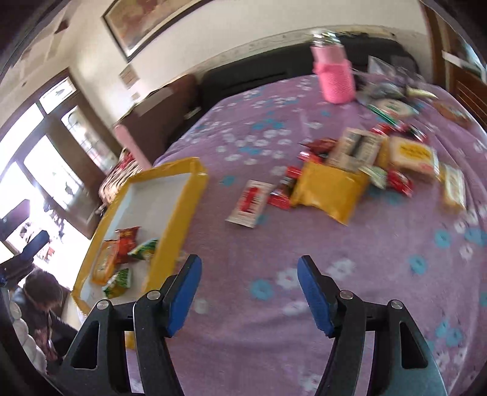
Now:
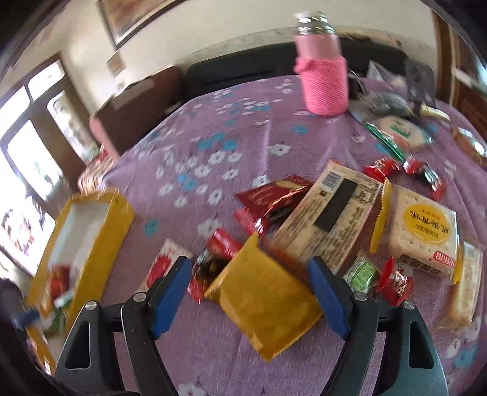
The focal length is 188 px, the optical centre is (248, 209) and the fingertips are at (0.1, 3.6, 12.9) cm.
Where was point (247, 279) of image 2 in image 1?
[321, 176]
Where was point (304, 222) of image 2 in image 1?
[342, 154]
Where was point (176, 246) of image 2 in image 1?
[259, 182]
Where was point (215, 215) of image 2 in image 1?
[281, 164]
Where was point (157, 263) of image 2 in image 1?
[247, 193]
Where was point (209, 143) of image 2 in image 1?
[261, 125]
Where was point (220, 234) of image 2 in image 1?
[292, 168]
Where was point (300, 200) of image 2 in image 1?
[336, 147]
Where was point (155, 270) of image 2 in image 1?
[248, 197]
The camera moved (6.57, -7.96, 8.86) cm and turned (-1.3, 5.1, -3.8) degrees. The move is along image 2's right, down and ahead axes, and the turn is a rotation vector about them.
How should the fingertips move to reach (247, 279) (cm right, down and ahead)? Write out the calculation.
Same point in image 1: (321, 176)
Lens distortion: small
Corrected for the turn = (321, 176) rotated by (1.3, -5.1, 3.8) degrees = (305, 177)
Parallax in y = 177 - 279 = -102 px
Pixels from centre = 177 - 209 = -32 px
Depth = (focal length * move down - pixels from centre * move ahead) / parallax = (188 * (-7.96) - (-32) * 8.86) / (-102) = (-1496.48 - (-283.52)) / (-102) = -1212.96 / (-102) = 11.9 cm
Right of the camera ≈ -0.1 cm
Down from the camera ≈ 4.7 cm
From the fingertips = (right, down, depth) - fingertips = (-0.1, 4.7, 11.9) - (0.1, 3.6, 12.9) = (-0.2, 1.1, -1.0) cm
If I closed now, would that point be between the fingertips? yes
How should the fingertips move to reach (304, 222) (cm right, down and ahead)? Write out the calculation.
Same point in image 1: (342, 154)
Lens distortion: too large to triangulate
Estimated depth ≈ 14.1 cm
Right of the camera = (x - centre x) * depth / focal length = (304 - 248) * 14.1 / 188 = 4.2 cm
Down from the camera = (y - centre y) * depth / focal length = (222 - 209) * 14.1 / 188 = 1.0 cm
From the fingertips = (right, down, depth) - fingertips = (4.2, 1.0, 14.1) - (0.1, 3.6, 12.9) = (4.1, -2.6, 1.2) cm
If I closed now, would that point be between the fingertips? no
